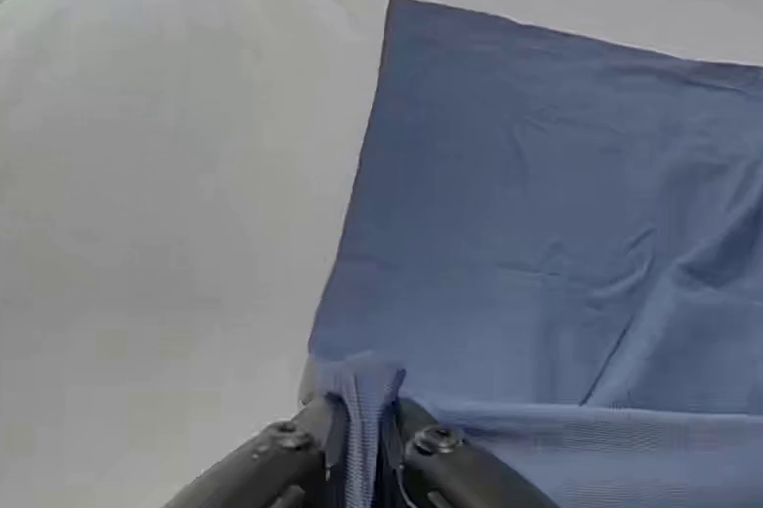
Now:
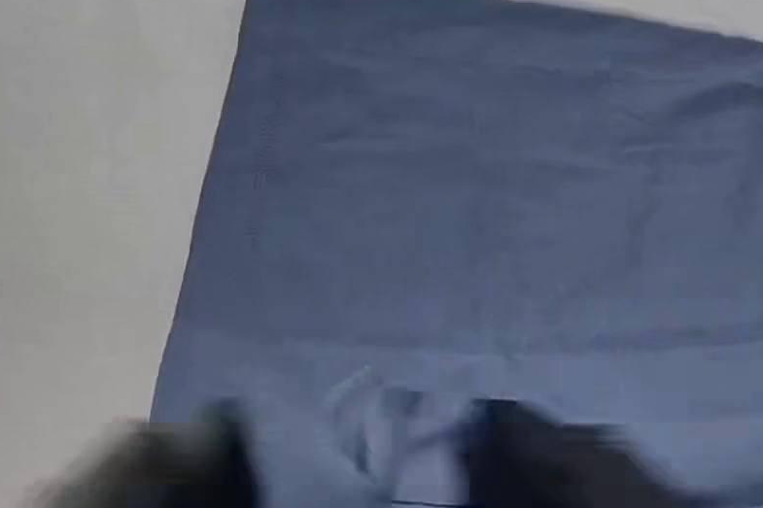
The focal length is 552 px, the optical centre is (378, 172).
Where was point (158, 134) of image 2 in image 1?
[330, 73]
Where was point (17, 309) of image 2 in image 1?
[258, 128]
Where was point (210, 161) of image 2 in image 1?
[362, 85]
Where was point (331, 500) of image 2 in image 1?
[444, 186]
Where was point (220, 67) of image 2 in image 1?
[359, 52]
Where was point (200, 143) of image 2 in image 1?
[355, 78]
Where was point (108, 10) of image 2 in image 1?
[280, 21]
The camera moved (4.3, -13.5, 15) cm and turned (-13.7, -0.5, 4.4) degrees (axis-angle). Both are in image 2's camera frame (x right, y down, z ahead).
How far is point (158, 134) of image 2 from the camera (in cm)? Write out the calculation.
In image 1: (330, 73)
Lens distortion: too large to triangulate
Estimated depth ≈ 19.3 cm
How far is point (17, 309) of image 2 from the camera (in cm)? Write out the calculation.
In image 1: (258, 128)
Lens distortion: too large to triangulate
Estimated depth ≈ 14.7 cm
